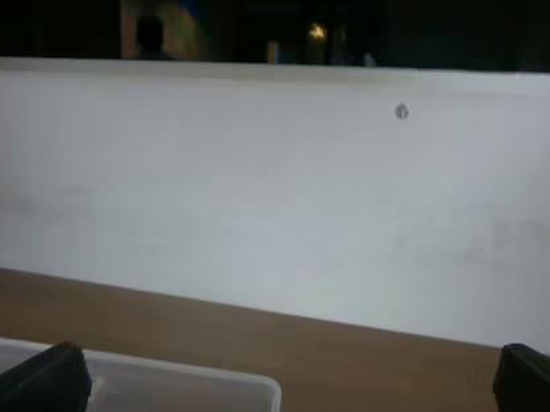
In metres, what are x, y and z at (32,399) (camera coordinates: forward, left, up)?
(0.076, 0.043, -0.034)

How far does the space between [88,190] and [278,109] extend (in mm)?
368

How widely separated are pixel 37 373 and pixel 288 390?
474 millimetres

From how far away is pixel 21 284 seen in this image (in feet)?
2.503

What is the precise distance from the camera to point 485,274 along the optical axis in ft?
1.914

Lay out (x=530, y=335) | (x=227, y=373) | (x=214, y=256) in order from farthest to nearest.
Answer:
1. (x=214, y=256)
2. (x=530, y=335)
3. (x=227, y=373)

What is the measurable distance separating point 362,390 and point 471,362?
0.555 ft

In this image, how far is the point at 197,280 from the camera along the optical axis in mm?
722

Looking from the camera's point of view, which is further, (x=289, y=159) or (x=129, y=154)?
(x=129, y=154)

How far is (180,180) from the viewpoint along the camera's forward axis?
0.691 meters

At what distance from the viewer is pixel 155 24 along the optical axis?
692 mm

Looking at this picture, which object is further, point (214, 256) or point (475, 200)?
point (214, 256)

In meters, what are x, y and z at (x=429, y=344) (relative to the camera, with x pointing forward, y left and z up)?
(0.607, -0.225, -0.201)

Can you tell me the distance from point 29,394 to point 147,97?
2.149 feet

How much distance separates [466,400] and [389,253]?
21.3 cm

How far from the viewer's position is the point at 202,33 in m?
0.675

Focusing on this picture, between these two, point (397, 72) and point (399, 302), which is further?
point (399, 302)

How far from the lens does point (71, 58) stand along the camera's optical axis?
74.4cm

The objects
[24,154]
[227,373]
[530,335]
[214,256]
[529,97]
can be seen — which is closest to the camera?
[227,373]

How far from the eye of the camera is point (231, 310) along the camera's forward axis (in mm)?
695

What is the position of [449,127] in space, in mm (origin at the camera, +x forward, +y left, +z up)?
(559, -233, 104)

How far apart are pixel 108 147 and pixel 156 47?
0.182 metres

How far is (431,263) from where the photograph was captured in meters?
0.602
